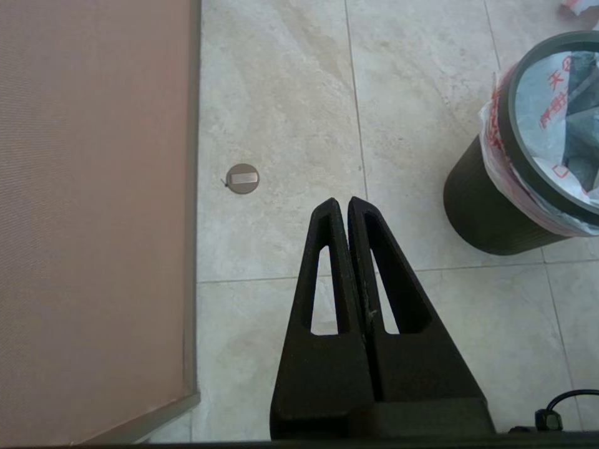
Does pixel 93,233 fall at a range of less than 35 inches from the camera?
Yes
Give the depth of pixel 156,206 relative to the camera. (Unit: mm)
The estimated depth of pixel 156,206 from the camera is 534 millimetres.
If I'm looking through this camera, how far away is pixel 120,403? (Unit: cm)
In camera coordinates, pixel 120,403 has a depth of 39.5 centimetres.
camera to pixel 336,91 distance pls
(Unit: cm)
The range from the camera to pixel 336,91 is 80.9 centimetres.
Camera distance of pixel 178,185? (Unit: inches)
Pixel 178,185 has a depth from the camera of 25.1 inches.
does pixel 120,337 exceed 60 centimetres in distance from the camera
No
